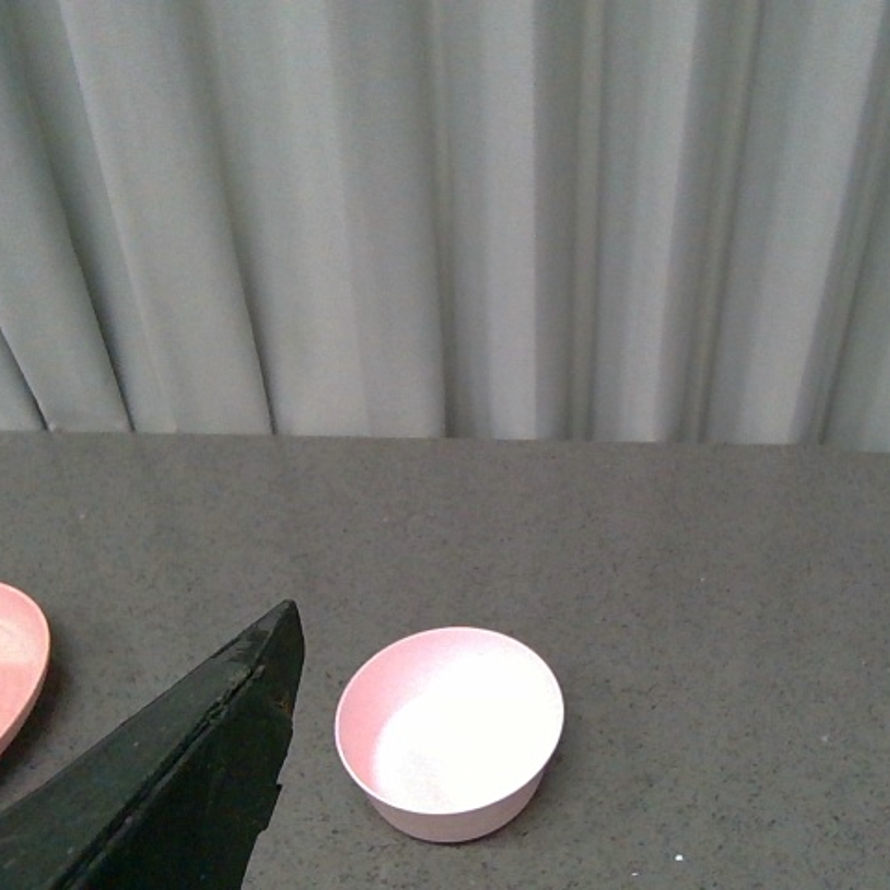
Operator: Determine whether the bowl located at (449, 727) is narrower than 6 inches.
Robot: Yes.
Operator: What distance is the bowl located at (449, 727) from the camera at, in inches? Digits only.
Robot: 17.2
